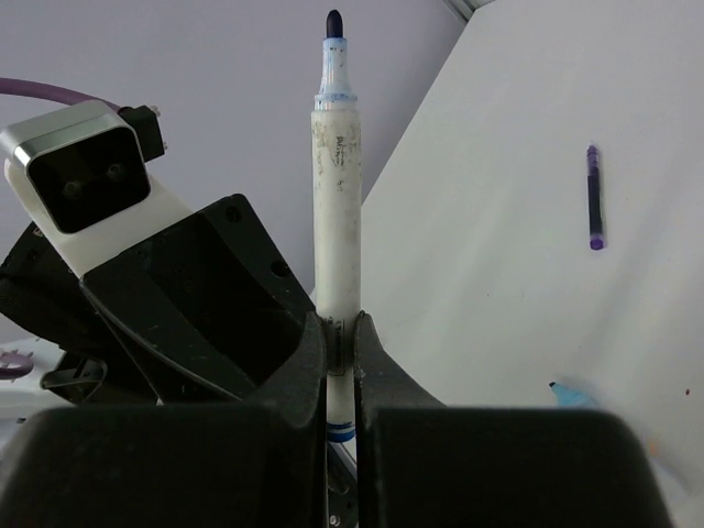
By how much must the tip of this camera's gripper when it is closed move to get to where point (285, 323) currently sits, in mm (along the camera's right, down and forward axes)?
(-24, 3, 27)

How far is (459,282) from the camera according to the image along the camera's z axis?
466 mm

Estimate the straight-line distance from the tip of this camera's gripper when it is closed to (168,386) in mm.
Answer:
81

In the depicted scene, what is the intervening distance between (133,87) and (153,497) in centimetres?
70.8

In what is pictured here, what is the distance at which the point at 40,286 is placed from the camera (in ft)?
0.747

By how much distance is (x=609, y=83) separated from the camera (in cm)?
43.2

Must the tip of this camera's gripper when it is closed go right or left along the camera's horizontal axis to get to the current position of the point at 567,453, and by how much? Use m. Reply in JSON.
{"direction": "right", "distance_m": 0.018}

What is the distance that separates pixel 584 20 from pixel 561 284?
0.356m

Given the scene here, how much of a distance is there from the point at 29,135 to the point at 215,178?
0.549 m

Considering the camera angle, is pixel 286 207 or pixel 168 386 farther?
pixel 286 207

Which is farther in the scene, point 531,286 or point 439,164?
point 439,164

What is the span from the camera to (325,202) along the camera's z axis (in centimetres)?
12.5

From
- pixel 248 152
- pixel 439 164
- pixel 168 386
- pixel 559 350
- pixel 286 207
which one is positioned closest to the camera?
pixel 168 386

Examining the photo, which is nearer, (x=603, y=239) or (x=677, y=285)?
(x=677, y=285)

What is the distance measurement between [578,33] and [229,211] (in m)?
0.519

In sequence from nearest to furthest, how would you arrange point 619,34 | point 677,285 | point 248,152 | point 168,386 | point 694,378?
1. point 168,386
2. point 694,378
3. point 677,285
4. point 619,34
5. point 248,152

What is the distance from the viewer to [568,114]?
0.456 meters

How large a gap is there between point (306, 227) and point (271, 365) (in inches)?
23.01

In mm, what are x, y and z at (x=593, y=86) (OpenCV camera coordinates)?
(256, -188, 447)

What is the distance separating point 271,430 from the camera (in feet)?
0.112

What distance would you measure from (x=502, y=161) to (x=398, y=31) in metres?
0.403

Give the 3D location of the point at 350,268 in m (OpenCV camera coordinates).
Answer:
(0.000, 0.001, 0.131)

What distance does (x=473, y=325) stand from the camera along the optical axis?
1.383ft

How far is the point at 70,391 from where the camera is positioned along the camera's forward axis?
0.285 m

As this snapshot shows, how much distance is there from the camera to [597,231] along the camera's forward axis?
0.357 meters

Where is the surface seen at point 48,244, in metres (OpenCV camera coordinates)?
(-0.158, -0.011, 0.223)

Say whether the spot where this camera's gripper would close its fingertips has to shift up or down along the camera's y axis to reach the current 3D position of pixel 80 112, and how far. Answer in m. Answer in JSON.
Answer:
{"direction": "up", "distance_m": 0.080}
